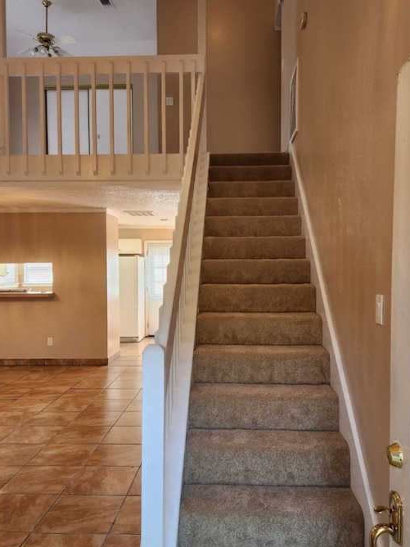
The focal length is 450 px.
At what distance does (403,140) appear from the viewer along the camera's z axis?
105cm

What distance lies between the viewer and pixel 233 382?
8.74ft

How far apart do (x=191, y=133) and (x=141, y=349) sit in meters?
5.49

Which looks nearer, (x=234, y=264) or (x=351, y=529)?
(x=351, y=529)

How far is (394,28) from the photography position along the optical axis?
1.54 m

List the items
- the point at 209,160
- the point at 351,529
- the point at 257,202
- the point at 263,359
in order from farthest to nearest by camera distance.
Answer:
1. the point at 209,160
2. the point at 257,202
3. the point at 263,359
4. the point at 351,529

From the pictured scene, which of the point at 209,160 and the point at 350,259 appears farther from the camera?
the point at 209,160

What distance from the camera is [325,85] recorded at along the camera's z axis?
110 inches

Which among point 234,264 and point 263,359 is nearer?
point 263,359

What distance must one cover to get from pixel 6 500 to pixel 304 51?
388cm

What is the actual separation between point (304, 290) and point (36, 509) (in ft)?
7.21

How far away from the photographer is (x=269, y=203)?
4074 mm

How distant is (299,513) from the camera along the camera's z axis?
193cm

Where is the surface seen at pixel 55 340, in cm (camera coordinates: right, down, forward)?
(-223, 99, 667)

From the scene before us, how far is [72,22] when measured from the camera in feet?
22.5

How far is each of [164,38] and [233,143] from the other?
1.74m

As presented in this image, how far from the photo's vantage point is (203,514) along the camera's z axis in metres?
1.92

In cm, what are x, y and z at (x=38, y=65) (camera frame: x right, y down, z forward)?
(-149, -187, 409)

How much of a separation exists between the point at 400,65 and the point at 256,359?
5.61 feet

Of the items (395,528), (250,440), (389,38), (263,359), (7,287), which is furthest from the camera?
(7,287)

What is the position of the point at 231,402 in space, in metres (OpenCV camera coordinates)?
(0.14, 0.70, 2.41)

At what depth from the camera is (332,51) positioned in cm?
257

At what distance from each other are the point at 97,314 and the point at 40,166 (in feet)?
9.59
